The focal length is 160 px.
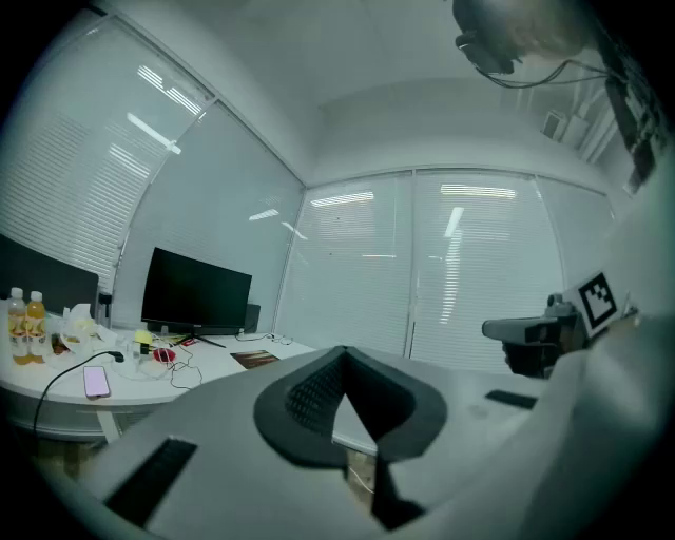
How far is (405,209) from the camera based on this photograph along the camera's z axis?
1.18m

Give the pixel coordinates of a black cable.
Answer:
(60, 374)

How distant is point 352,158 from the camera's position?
1.57m

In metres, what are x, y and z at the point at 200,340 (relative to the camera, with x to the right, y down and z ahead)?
(-0.896, 0.456, 0.792)

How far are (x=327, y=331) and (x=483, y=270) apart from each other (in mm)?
1218

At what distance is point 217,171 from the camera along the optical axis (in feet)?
2.97

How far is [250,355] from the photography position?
2.735 ft

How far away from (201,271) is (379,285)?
46.07 inches

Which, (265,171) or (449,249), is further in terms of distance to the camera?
(265,171)

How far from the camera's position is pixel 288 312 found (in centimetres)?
142.6

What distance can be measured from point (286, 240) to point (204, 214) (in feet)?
2.56

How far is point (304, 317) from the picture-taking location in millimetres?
1340

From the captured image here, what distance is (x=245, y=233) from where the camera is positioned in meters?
1.16

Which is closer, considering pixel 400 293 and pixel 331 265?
pixel 400 293

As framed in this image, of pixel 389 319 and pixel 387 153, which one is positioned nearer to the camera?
pixel 389 319

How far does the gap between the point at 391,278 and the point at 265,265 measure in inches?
42.11

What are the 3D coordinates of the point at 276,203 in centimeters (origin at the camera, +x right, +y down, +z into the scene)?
(-59.4, -64.1, 140.0)

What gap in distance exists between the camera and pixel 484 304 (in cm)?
80.3
